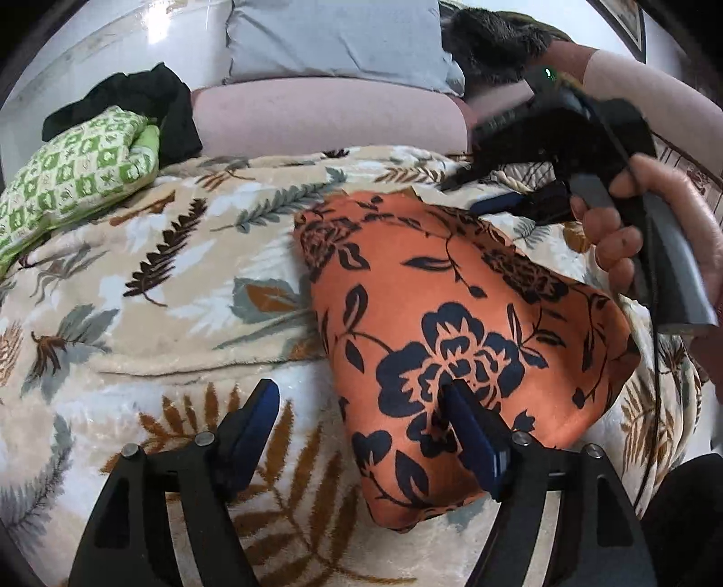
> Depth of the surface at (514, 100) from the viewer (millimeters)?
520 millimeters
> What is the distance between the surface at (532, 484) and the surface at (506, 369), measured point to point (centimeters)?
8.5 centimeters
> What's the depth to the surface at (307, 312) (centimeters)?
22.0 centimeters
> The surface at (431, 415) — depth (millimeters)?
114 millimeters
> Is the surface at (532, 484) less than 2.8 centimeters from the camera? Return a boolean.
false
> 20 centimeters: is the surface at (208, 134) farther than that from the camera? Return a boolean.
true
